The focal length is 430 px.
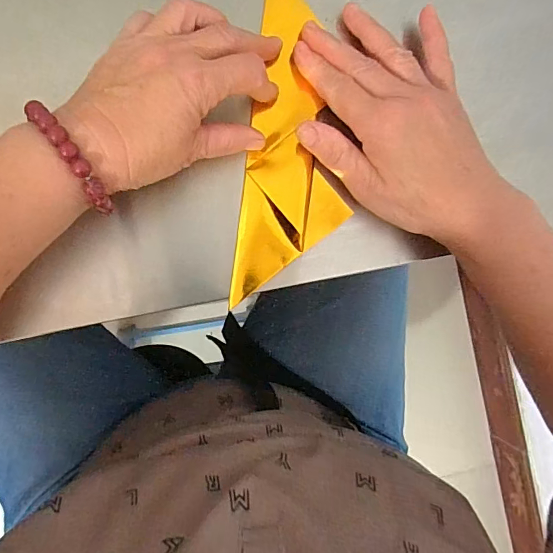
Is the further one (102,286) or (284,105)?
(102,286)

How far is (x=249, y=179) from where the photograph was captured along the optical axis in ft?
0.973

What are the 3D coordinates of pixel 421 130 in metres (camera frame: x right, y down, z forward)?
(0.085, -0.089, 0.266)

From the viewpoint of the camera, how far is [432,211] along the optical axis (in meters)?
0.273

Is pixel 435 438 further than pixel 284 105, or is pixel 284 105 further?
pixel 435 438

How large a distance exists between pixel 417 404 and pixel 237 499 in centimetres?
101.9

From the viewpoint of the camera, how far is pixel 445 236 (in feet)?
0.925

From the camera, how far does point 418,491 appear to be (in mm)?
283

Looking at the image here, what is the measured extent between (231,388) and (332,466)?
0.565 ft

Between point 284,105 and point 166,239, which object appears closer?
point 284,105

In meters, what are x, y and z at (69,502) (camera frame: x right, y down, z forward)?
(-0.123, 0.131, 0.245)

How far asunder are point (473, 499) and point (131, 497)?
3.619 ft

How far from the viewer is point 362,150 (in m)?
0.281

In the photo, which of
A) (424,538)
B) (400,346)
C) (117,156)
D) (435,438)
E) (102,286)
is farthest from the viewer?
(435,438)

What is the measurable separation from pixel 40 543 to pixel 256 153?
0.262 metres

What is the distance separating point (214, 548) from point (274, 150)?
238mm

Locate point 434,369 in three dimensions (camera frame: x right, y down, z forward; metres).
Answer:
(0.383, 0.226, 1.134)

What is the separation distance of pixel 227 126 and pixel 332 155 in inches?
2.76

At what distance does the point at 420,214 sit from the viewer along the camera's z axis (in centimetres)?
27.8

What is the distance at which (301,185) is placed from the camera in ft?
0.979

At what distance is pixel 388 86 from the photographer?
0.913ft

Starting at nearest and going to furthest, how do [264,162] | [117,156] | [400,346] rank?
[117,156] → [264,162] → [400,346]

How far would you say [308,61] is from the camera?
0.291 meters
